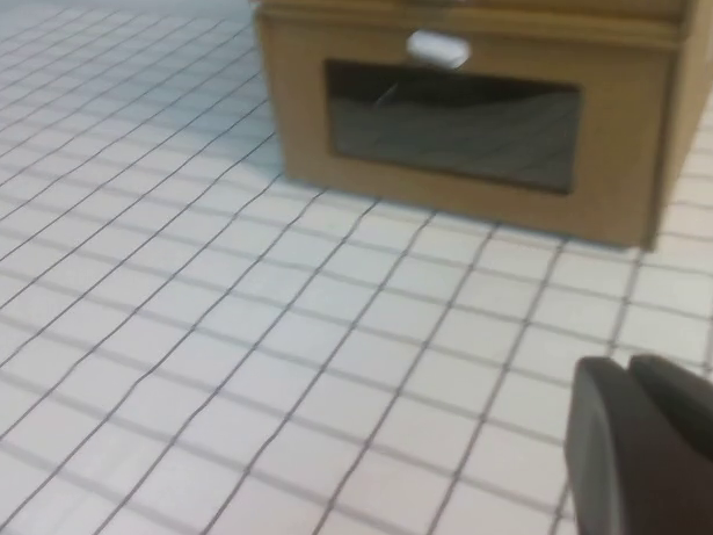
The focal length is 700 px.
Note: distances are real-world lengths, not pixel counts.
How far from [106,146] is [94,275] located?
0.686 ft

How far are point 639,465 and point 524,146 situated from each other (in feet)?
1.329

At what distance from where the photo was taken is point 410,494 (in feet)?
1.119

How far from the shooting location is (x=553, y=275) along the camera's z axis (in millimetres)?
463

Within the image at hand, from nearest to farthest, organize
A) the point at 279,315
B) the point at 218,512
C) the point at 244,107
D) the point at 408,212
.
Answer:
the point at 218,512, the point at 279,315, the point at 408,212, the point at 244,107

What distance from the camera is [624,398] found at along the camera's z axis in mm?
97

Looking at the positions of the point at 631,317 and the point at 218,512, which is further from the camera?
the point at 631,317

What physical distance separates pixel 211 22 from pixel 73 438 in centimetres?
68.6

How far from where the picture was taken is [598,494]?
102 mm

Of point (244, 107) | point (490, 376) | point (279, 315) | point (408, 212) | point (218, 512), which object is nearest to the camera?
point (218, 512)

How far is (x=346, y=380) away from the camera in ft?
1.333

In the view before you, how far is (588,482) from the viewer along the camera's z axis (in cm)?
10.7

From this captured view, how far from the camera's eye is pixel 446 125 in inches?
19.11

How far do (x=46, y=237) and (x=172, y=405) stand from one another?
230 millimetres

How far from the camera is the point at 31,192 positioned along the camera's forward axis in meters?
0.614

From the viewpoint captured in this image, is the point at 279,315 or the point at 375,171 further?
the point at 375,171

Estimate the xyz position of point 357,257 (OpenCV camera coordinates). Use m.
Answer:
(0.001, -0.008, 0.502)

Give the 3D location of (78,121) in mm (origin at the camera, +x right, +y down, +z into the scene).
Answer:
(-285, -150, 723)

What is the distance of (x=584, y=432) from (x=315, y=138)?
1.518ft

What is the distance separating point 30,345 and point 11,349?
1.2cm

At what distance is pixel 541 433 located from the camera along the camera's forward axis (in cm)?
36.3

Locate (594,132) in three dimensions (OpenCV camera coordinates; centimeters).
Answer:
(14.6, -8.3, 43.4)

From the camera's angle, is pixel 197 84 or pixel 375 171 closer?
pixel 375 171
